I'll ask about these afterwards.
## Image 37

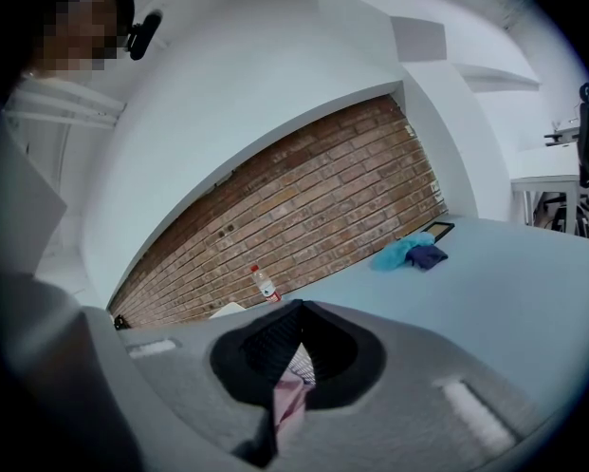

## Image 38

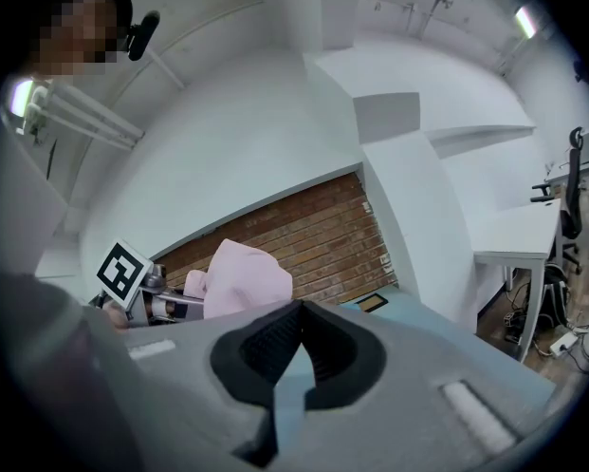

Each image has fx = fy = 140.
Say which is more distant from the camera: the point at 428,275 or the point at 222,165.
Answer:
The point at 222,165.
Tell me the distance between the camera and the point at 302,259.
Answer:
30.6 inches.
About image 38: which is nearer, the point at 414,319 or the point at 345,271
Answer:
The point at 414,319.
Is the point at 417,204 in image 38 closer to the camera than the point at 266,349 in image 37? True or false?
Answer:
False.
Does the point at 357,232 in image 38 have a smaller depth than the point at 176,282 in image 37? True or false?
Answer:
True.
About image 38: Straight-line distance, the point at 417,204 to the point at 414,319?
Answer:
18.7 inches.
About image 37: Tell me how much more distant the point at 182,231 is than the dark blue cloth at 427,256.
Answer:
16.1 inches.
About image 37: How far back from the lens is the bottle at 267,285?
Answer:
24.0 inches.
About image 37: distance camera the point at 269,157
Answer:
24.1 inches.
